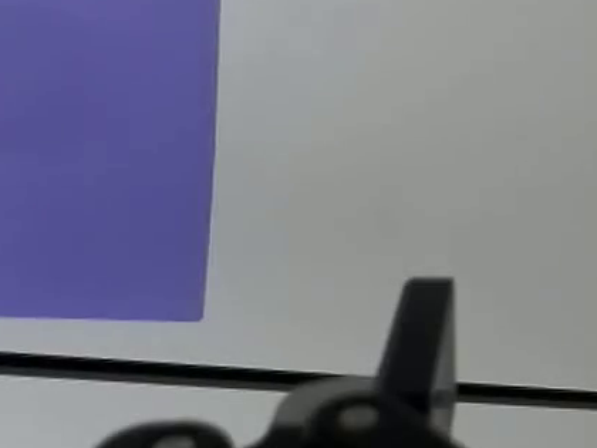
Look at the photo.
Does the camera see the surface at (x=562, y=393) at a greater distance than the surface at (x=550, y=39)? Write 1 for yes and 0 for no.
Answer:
1
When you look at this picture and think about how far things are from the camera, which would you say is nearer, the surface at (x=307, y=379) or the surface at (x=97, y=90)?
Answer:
the surface at (x=97, y=90)
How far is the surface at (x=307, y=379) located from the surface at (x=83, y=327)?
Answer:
approximately 15.0 cm
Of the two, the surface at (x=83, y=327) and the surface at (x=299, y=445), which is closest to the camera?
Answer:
the surface at (x=299, y=445)
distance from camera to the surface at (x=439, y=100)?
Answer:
approximately 61.8 cm
